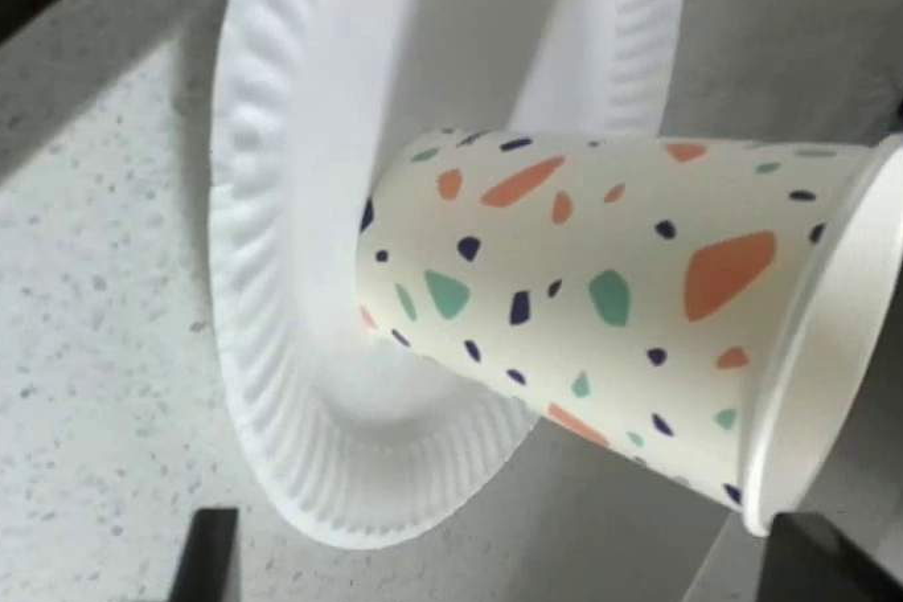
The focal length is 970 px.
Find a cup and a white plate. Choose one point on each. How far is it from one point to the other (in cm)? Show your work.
Cup: pixel (645, 279), depth ≈ 19.7 cm
White plate: pixel (381, 48), depth ≈ 23.0 cm
Gap across the image ≈ 7.9 cm
Depth gap = 23.0 − 19.7 = 3.3 cm
Total distance = √(gap across the image² + depth gap²) = √(7.9² + 3.3²) = 8.6 cm
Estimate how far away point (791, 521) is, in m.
0.152
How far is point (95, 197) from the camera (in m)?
0.180
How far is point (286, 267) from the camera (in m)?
0.228
